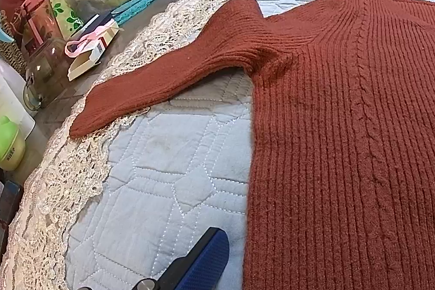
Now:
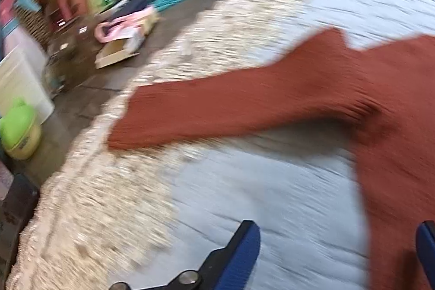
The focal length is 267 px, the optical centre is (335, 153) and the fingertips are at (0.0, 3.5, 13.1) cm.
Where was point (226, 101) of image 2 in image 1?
[156, 77]
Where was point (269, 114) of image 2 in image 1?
[183, 77]
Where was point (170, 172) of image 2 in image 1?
[110, 142]
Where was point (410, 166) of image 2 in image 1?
[303, 97]
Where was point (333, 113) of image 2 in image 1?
[228, 62]
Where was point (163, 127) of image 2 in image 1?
[109, 109]
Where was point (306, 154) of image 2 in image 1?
[213, 105]
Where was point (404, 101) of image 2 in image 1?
[307, 44]
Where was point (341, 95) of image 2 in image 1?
[236, 46]
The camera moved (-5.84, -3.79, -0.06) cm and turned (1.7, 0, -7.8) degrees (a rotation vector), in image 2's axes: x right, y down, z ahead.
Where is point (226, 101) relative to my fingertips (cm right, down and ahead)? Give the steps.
Match in image 1: (156, 77)
Lens distortion: too large to triangulate
Depth: about 17.7 cm
Right of the camera: about -7.9 cm
Down from the camera: about -3.7 cm
From the fingertips = (right, down, depth) - fingertips = (-7.9, -3.7, 17.7) - (0.0, 3.5, 13.1) = (-7.9, -7.2, 4.6) cm
Between the fingers? no
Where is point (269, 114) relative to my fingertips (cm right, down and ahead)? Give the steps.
Match in image 1: (183, 77)
Lens distortion: too large to triangulate
Depth: about 16.2 cm
Right of the camera = (x - centre x) * depth / focal length = (269 - 335) * 16.2 / 267 = -4.0 cm
Down from the camera = (y - centre y) * depth / focal length = (114 - 153) * 16.2 / 267 = -2.4 cm
From the fingertips = (right, down, depth) - fingertips = (-4.0, -2.4, 16.2) - (0.0, 3.5, 13.1) = (-4.0, -5.9, 3.1) cm
Between the fingers? no
